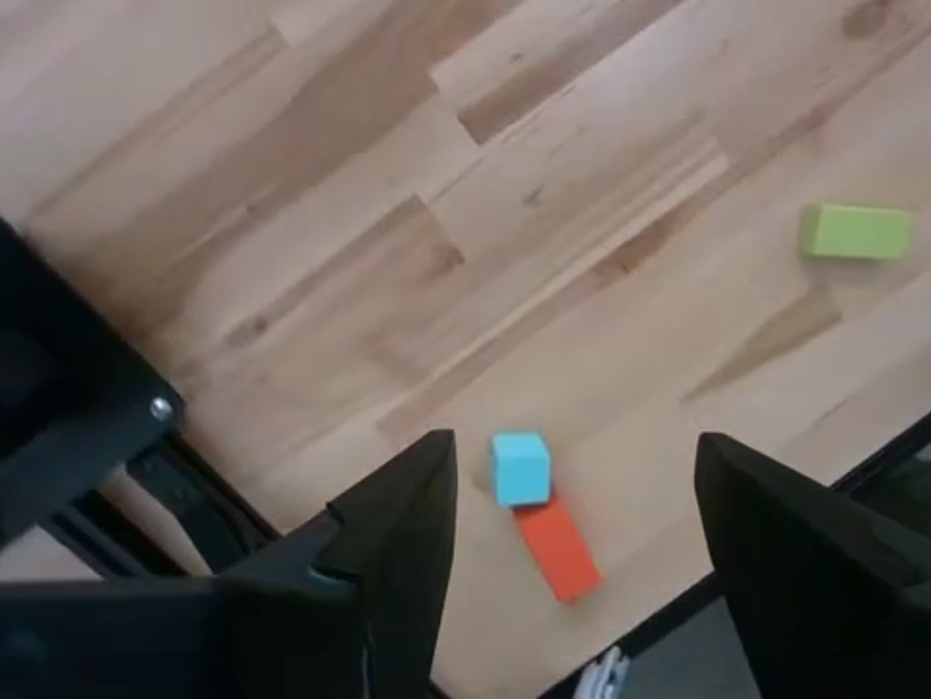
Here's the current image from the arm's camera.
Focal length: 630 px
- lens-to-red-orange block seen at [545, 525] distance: 0.365 metres
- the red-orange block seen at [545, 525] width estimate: 0.030 metres
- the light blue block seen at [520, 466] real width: 0.032 metres
